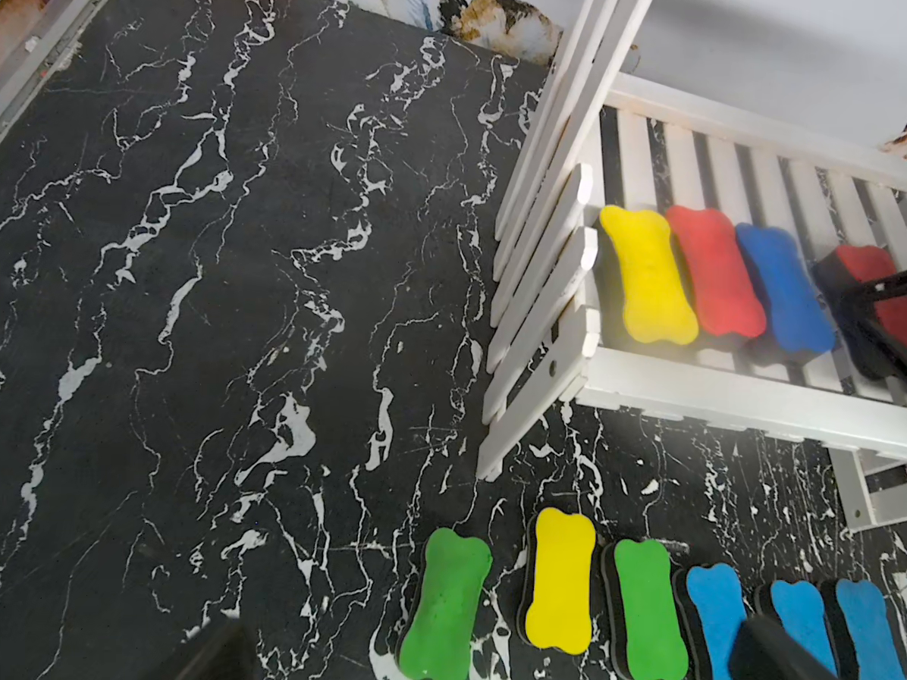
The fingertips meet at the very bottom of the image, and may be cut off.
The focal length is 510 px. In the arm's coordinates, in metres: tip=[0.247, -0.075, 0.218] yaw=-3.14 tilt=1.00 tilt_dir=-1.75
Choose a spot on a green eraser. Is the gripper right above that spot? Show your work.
Green eraser: pixel (444, 612)
Going straight down, the gripper lands at: (391, 653)
Offset right in the picture ≈ 0.024 m
Offset up in the picture ≈ 0.018 m
Picture right, in the arm's axes = (cos(yaw), sin(yaw)) = (cos(-3.14), sin(-3.14)) = (-1.000, -0.002)
Picture up, in the arm's axes = (-sin(yaw), cos(yaw)) = (0.002, -1.000)
Move = offset right × picture right + offset up × picture up = 0.024 × (-1.000, -0.002) + 0.018 × (0.002, -1.000) = (-0.024, -0.018) m
New position = tip + move = (0.247, -0.075) + (-0.024, -0.018) = (0.223, -0.093) m
Distance to move = √((-0.024)² + (-0.018)²) = 0.030 m
Lined up (within 0.02 m)? 0.030 ≥ 0.02, so no
